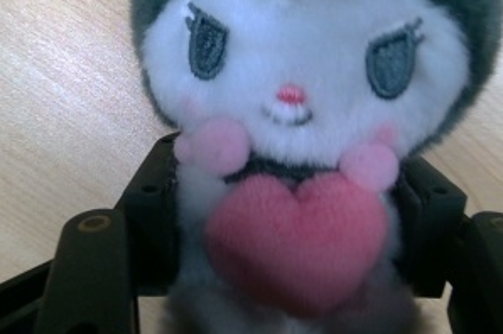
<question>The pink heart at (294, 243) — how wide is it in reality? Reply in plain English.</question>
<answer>Just about 3.1 cm.</answer>
